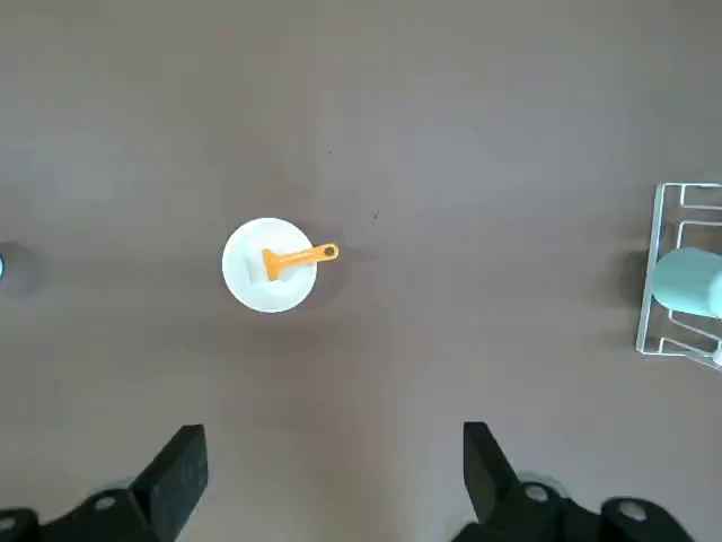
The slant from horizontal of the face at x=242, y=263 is 51°.
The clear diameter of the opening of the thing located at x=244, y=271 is 4.3 in.
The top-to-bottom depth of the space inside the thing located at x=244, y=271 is 1.3 in.
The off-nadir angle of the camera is 9°.
